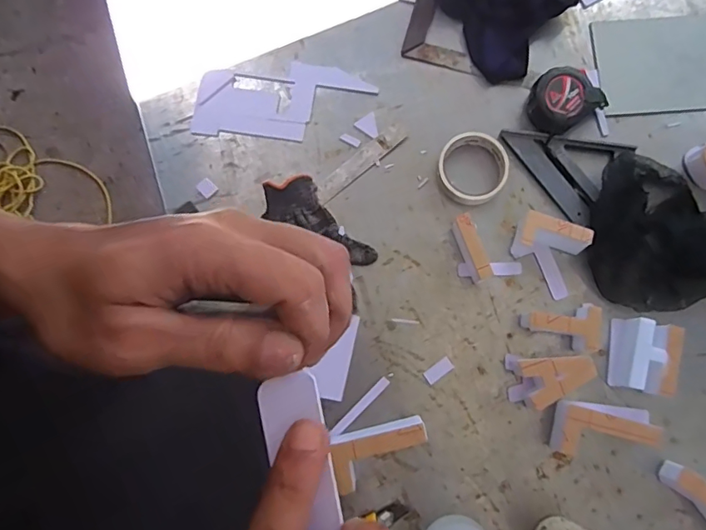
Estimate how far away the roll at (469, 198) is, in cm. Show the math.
Edge pixels: (473, 131), (473, 206)
True size: about 9.6 cm
Apparent size = 206 - 131 = 75 px
Focal length: about 510 px
Distance from the camera = focal length * true size / apparent size = 510 * 9.6 / 75 = 65.3 cm
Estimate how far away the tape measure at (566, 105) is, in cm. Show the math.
Edge pixels: (528, 119), (590, 80)
True size: about 9.6 cm
Apparent size = sqrt((590 - 528)^2 + (119 - 80)^2) = 73 px
Distance from the camera = focal length * true size / apparent size = 510 * 9.6 / 73 = 67.1 cm
